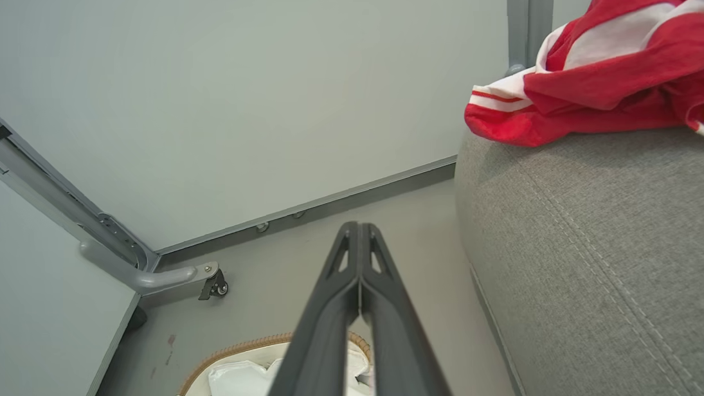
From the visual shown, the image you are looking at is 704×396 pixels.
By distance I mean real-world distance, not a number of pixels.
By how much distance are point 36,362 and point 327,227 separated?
1.990 ft

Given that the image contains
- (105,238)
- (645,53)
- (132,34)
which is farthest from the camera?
(105,238)

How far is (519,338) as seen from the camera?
11.08 inches

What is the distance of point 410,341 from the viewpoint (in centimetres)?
6.2

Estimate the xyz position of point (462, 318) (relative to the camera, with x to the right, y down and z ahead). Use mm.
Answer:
(186, 203, 524)

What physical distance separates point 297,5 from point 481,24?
31.9 cm

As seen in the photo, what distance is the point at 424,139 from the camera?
2.268 feet

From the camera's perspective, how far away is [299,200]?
77.6 centimetres

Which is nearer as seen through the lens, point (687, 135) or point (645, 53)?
point (645, 53)

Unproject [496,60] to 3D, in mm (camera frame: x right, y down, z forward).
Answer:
(271, -258, 594)

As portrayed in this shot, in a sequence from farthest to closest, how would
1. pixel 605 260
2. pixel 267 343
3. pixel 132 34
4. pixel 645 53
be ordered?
pixel 132 34 > pixel 267 343 > pixel 605 260 > pixel 645 53

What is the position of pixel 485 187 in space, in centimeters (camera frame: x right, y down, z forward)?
(13.5, -1.0, 32.1)

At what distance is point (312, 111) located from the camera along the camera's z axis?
2.082ft

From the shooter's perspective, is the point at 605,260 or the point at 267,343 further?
the point at 267,343

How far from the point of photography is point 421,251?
65.2 centimetres

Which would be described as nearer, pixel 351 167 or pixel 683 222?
pixel 683 222

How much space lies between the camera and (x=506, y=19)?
0.554 meters

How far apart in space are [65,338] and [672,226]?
856mm

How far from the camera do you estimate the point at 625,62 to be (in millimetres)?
178

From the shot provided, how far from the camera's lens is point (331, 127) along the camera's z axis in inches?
25.95

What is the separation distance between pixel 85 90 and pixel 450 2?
2.220ft

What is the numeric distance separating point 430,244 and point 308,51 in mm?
444

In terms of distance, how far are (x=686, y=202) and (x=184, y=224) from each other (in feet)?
2.884
